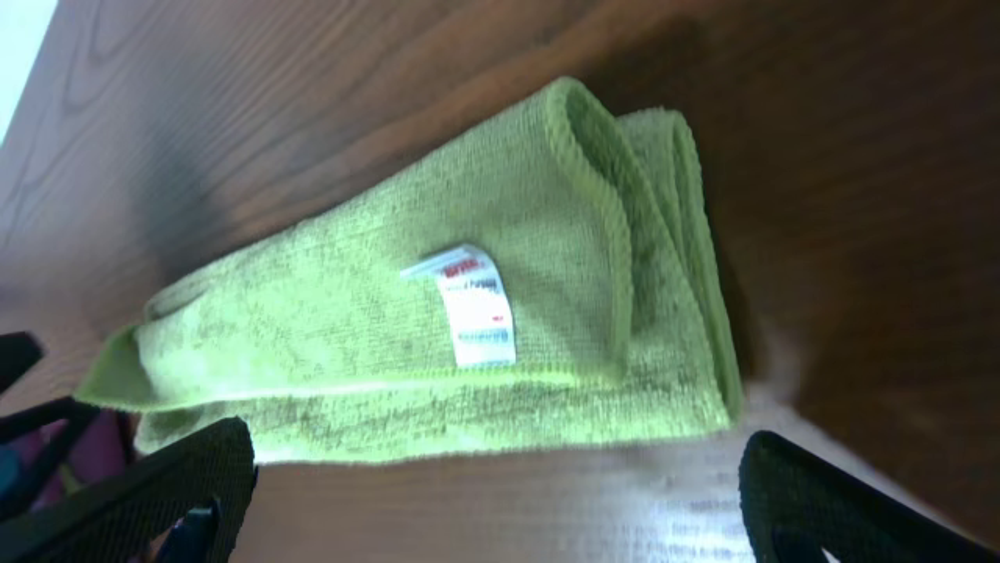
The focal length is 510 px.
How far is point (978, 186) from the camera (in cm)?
8.9
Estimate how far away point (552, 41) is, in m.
0.141
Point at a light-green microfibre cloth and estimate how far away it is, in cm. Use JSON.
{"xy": [289, 341], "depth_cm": 18.0}
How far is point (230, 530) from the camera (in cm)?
8.8
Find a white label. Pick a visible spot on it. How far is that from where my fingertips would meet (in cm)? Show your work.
Where the fingertips would meet: at (494, 465), depth ~ 9.5 cm
White label: at (463, 268), depth ~ 12.8 cm
Ahead = object depth - fingertip depth = 12.8 - 9.5 = 3.3 cm
Right of the fingertips ~ -0.8 cm
Down from the fingertips ~ -3.8 cm
Straight-line distance = sqrt(ahead**2 + right**2 + down**2) = sqrt(3.3**2 + (-0.8)**2 + (-3.8)**2) = 5.1 cm
